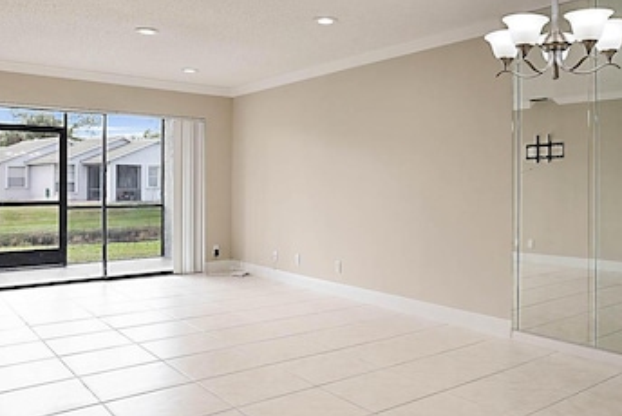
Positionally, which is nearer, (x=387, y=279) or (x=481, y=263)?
(x=481, y=263)

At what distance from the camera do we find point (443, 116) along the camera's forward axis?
16.4 ft

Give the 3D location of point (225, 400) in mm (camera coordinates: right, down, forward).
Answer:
(-464, 1071, 3410)

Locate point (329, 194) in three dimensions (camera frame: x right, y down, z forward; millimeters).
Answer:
(225, -154, 6410)

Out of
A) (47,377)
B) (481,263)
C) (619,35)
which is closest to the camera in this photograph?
(619,35)

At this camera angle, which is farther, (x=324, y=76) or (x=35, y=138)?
(x=35, y=138)

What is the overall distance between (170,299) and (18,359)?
209 cm

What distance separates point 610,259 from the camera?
12.9ft

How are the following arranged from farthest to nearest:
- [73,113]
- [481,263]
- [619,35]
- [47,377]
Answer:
[73,113]
[481,263]
[47,377]
[619,35]

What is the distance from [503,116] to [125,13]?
307 centimetres

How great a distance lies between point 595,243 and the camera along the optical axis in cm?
402

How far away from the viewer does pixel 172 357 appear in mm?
4267

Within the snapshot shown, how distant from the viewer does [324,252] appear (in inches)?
257

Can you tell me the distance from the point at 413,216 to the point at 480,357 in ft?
5.33

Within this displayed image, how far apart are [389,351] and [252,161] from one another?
4150mm

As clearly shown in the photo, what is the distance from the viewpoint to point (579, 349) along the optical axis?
4.06 metres

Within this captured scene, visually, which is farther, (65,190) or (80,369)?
(65,190)

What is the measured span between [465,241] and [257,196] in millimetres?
3544

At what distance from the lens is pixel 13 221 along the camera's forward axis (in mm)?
8123

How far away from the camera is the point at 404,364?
3968 mm

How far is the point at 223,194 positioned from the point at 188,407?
16.8 ft

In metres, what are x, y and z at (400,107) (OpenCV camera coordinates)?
(0.86, -0.95, 5.45)

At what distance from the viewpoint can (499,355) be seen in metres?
4.10
